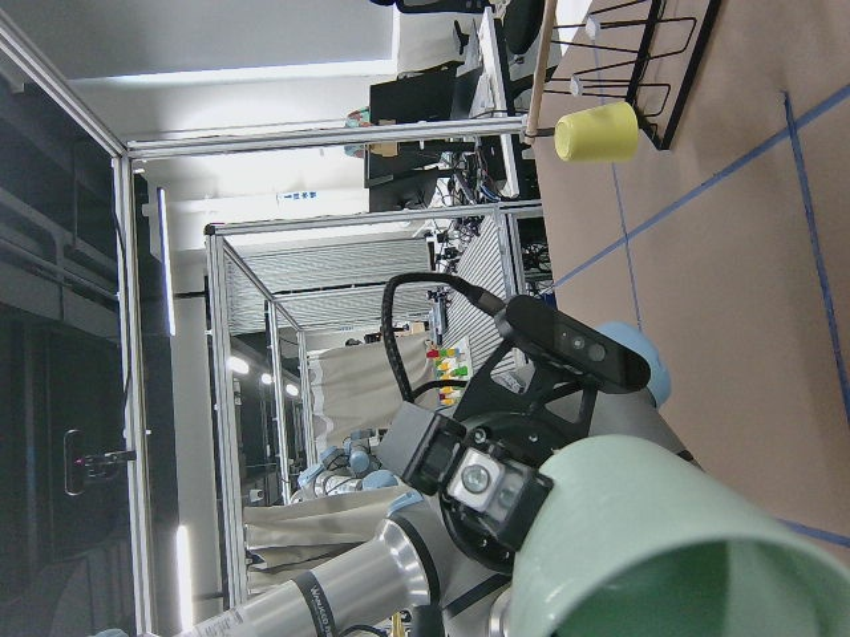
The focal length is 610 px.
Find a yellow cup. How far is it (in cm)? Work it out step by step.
Location: (600, 133)
Opposite edges: (555, 132), (638, 132)
Size in pixels = 638 − 555 = 83 px
Physical size ≈ 10.2 cm
Depth = focal length × physical size ÷ size in pixels = 610 × 10.2 ÷ 83 = 75.0 cm
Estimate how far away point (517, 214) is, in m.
2.056
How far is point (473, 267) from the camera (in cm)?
248.1
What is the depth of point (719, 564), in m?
0.222
